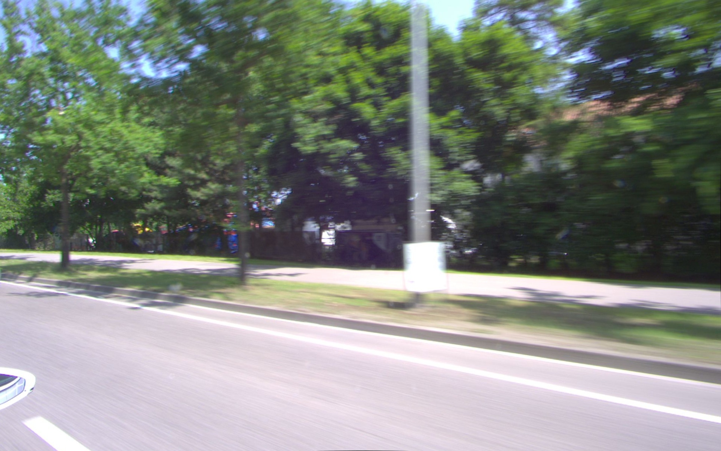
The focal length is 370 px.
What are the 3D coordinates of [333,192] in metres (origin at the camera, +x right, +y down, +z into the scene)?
(-1.11, -1.56, 14.99)

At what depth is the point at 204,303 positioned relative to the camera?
783 centimetres

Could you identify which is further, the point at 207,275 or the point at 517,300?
the point at 207,275

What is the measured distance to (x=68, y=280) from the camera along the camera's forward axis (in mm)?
11084

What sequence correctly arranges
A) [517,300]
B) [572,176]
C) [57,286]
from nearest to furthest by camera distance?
[517,300] → [57,286] → [572,176]

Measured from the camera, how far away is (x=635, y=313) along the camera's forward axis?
20.0 ft

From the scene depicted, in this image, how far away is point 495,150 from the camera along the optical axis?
14618 millimetres

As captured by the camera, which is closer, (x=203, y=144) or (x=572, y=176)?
(x=203, y=144)

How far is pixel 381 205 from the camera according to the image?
13379 millimetres

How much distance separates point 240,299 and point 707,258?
13433mm

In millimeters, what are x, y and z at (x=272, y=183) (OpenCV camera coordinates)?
(-4856, -2581, 20289)

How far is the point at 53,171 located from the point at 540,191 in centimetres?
1813

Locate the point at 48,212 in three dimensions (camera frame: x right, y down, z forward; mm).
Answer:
(-30042, -1861, 35445)

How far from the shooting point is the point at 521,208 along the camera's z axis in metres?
15.2

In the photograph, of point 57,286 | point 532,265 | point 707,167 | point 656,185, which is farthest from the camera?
point 532,265

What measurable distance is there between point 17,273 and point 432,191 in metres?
14.9

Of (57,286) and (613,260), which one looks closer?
(57,286)

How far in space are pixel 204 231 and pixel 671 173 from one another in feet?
95.7

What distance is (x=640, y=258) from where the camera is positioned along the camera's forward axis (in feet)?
47.2

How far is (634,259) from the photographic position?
14.5m

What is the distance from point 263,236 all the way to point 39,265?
40.5 feet

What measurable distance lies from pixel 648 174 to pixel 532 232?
3986 millimetres

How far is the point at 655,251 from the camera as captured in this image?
1214cm
